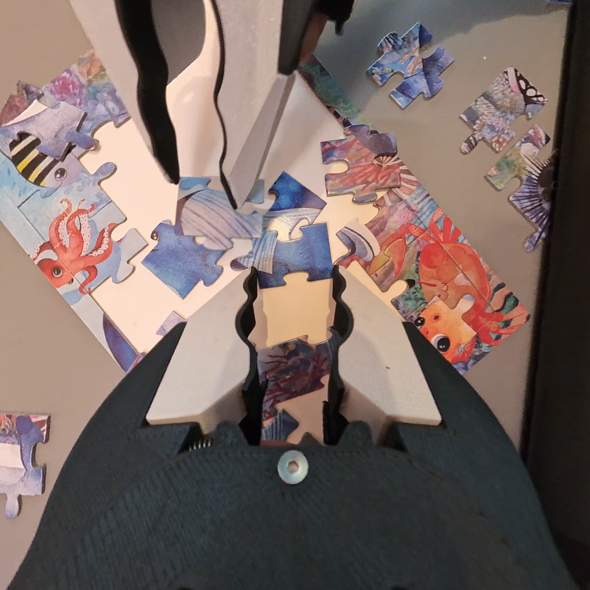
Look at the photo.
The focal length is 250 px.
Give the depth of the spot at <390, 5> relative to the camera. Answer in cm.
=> About 15.8 centimeters from the camera.
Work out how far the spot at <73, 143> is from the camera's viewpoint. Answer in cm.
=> I'd say 15.3 centimeters.
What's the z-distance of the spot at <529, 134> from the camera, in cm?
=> Depth: 15.8 centimeters.
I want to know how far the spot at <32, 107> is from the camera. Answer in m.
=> I'd say 0.154 meters.
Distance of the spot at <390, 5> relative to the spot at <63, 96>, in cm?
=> Looks like 21.4 centimeters.
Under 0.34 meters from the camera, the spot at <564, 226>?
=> Yes.
